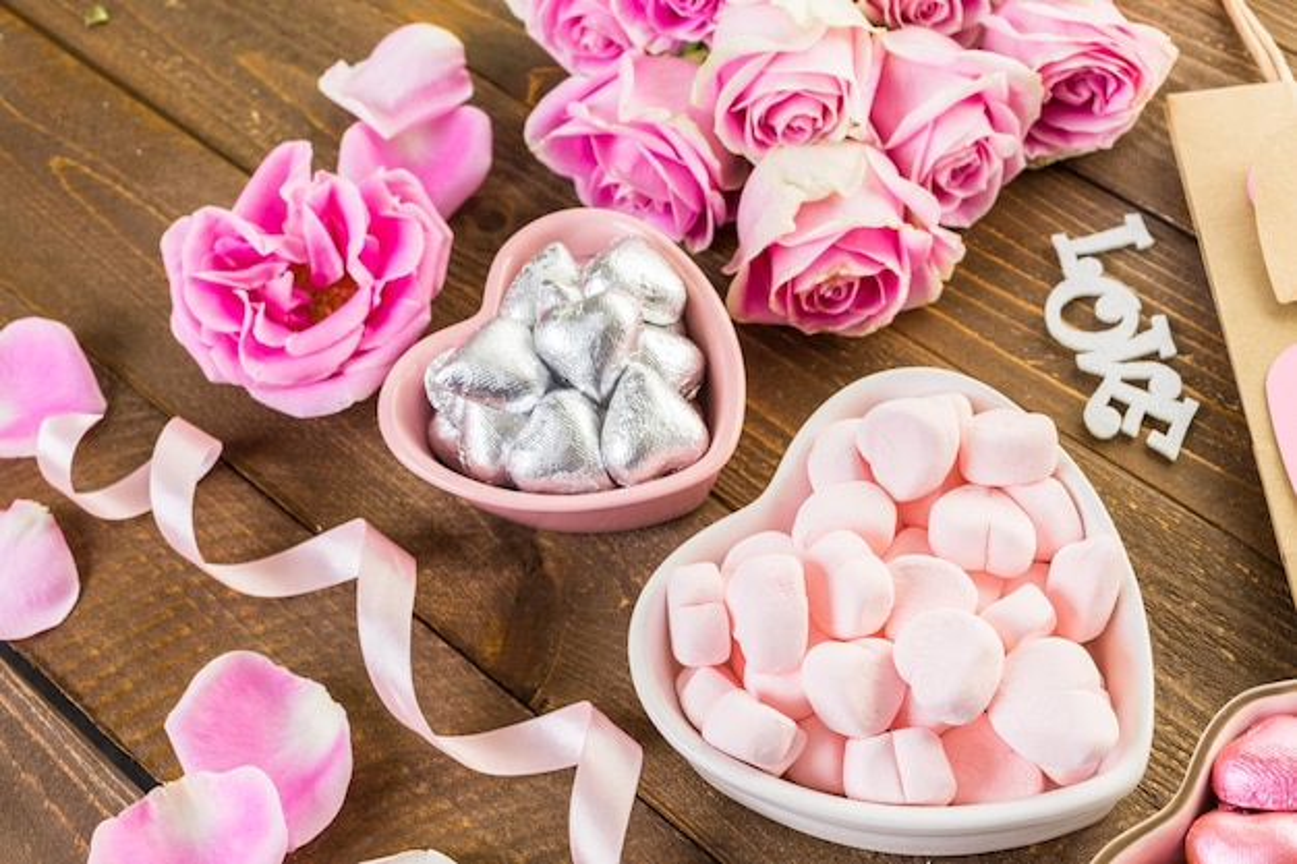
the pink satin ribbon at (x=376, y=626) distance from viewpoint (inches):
20.6
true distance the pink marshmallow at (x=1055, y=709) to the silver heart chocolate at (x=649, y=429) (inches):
4.7
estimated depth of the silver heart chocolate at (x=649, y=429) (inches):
19.8
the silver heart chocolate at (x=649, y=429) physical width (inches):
1.1
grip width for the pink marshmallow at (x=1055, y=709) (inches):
1.3
